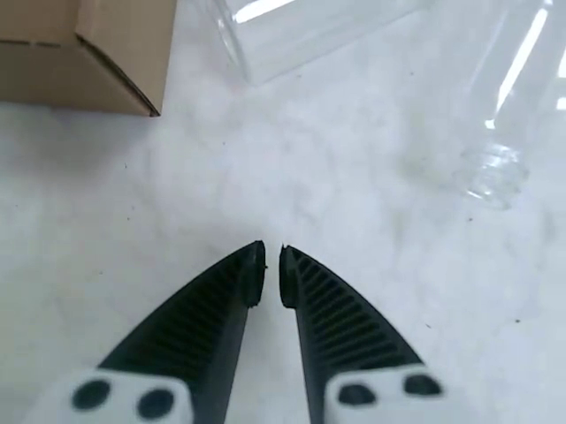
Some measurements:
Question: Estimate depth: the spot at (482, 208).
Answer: About 6 inches.

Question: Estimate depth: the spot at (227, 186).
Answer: About 6 inches.

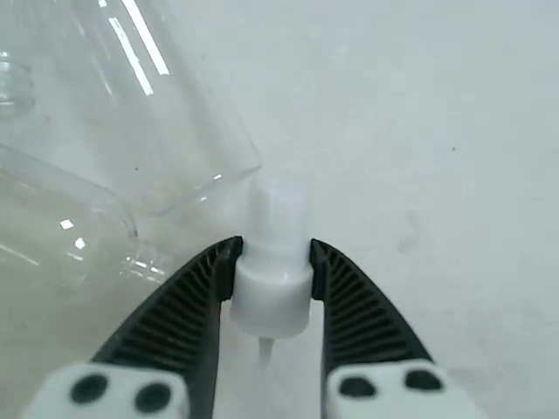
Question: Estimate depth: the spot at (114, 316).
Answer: About 6 inches.

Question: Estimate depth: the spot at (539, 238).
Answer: About 7 inches.

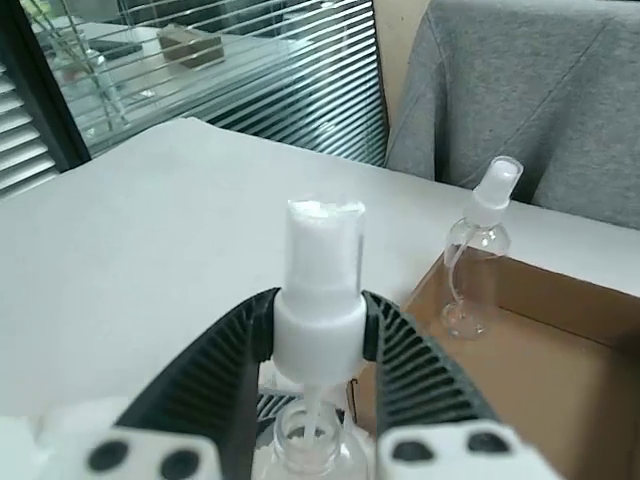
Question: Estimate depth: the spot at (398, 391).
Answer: About 4 inches.

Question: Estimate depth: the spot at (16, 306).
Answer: About 17 inches.

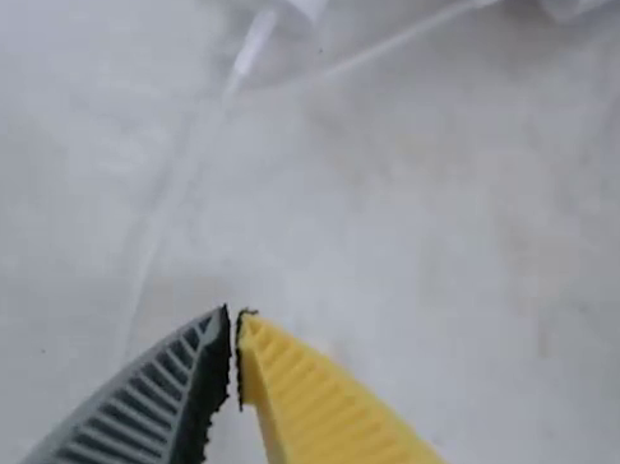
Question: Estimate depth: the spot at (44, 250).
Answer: About 6 inches.

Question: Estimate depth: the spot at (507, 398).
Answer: About 6 inches.

